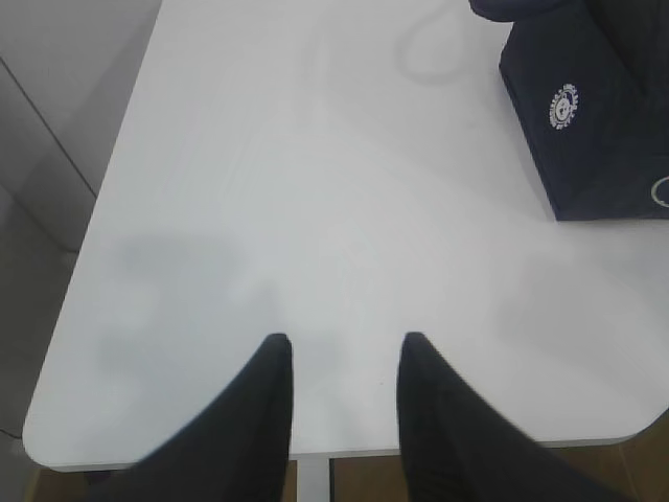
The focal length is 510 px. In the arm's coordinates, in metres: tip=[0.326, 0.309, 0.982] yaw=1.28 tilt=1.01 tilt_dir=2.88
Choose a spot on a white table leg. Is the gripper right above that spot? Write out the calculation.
White table leg: pixel (312, 470)
Where the gripper would land: below the image
Gap right in the image ~ -0.029 m
Gap up in the image ~ 0.036 m
Image right, in the arm's axes = (cos(yaw), sin(yaw)) = (cos(1.28), sin(1.28)) = (0.287, 0.958)
Image up, in the arm's axes = (-sin(yaw), cos(yaw)) = (-0.958, 0.287)
Move = gap right * image right + gap up * image up = -0.029 * (0.287, 0.958) + 0.036 * (-0.958, 0.287) = (-0.043, -0.017) m
Goal = tip + move = (0.326, 0.309) + (-0.043, -0.017) = (0.283, 0.292) m
Distance to move = sqrt((-0.043)**2 + (-0.017)**2) = 0.046 m
Lined up (within 0.02 m)? 0.046 >= 0.02, so no
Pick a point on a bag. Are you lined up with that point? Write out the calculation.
Bag: pixel (583, 67)
Where the gripper would land: below the image
Gap right in the image ~ 0.171 m
Gap up in the image ~ 0.282 m
Image right, in the arm's axes = (cos(yaw), sin(yaw)) = (cos(1.28), sin(1.28)) = (0.287, 0.958)
Image up, in the arm's axes = (-sin(yaw), cos(yaw)) = (-0.958, 0.287)
Move = gap right * image right + gap up * image up = 0.171 * (0.287, 0.958) + 0.282 * (-0.958, 0.287) = (-0.221, 0.245) m
Goal = tip + move = (0.326, 0.309) + (-0.221, 0.245) = (0.105, 0.554) m
Distance to move = sqrt((-0.221)**2 + 0.245**2) = 0.330 m
Lined up (within 0.02 m)? 0.330 >= 0.02, so no
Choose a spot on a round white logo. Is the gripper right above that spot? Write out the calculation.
Round white logo: pixel (566, 101)
Where the gripper would land: below the image
Gap right in the image ~ 0.169 m
Gap up in the image ~ 0.284 m
Image right, in the arm's axes = (cos(yaw), sin(yaw)) = (cos(1.28), sin(1.28)) = (0.287, 0.958)
Image up, in the arm's axes = (-sin(yaw), cos(yaw)) = (-0.958, 0.287)
Move = gap right * image right + gap up * image up = 0.169 * (0.287, 0.958) + 0.284 * (-0.958, 0.287) = (-0.224, 0.243) m
Goal = tip + move = (0.326, 0.309) + (-0.224, 0.243) = (0.102, 0.552) m
Distance to move = sqrt((-0.224)**2 + 0.243**2) = 0.330 m
Lined up (within 0.02 m)? 0.330 >= 0.02, so no
